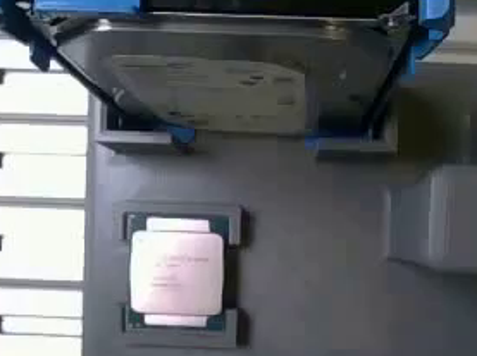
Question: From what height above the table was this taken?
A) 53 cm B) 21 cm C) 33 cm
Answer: C

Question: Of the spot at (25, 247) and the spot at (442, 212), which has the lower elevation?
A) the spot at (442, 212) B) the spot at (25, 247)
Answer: B

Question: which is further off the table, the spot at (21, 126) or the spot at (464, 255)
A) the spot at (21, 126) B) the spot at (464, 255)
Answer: B

